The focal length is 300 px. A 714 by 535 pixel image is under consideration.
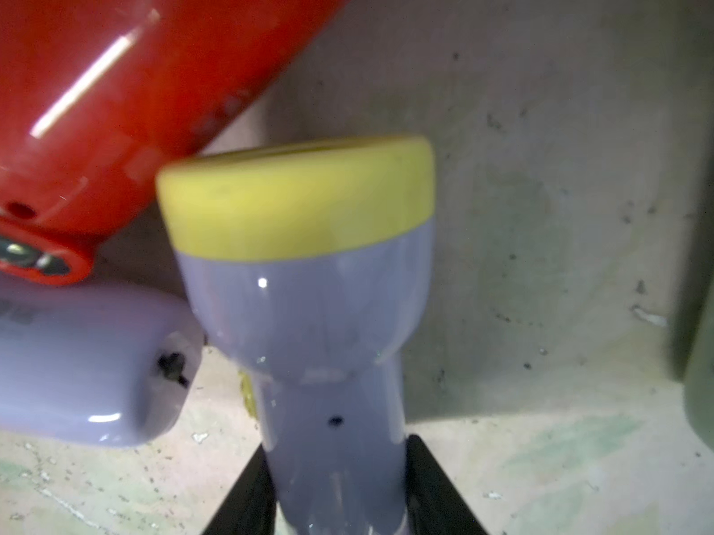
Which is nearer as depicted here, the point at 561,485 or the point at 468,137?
the point at 468,137

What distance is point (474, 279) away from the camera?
0.284 feet

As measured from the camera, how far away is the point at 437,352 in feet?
0.311

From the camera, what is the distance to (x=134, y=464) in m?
0.116

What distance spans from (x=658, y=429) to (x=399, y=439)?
0.092m

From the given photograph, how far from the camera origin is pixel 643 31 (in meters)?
0.068

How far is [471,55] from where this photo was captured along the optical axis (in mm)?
69

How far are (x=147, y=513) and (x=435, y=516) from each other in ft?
0.457

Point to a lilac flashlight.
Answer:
(305,302)

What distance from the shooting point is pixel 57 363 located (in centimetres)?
5.6

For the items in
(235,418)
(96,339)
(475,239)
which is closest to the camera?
(96,339)

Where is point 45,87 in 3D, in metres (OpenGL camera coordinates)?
(-0.046, 0.025, -0.042)

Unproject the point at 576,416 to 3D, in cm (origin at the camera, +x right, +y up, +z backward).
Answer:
(7.1, -4.5, -10.2)

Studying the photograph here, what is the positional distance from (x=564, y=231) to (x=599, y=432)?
2.71 inches

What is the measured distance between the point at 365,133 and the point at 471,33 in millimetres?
28

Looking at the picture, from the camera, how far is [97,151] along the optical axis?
47 mm

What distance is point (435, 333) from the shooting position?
9.3 centimetres

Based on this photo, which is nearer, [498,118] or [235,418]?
[498,118]
